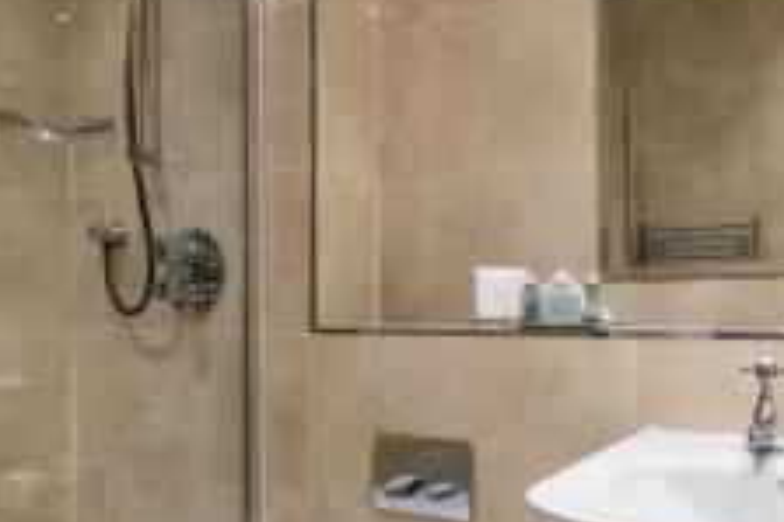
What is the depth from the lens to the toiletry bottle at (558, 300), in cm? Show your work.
Opposite edges: (561, 269), (561, 326)
Actual span across the view ≈ 9.5 cm
Span in the image = 326 - 269 = 57 px
Focal length ≈ 740 px
Distance = focal length * actual span / span in the image = 740 * 9.5 / 57 = 123.3 cm
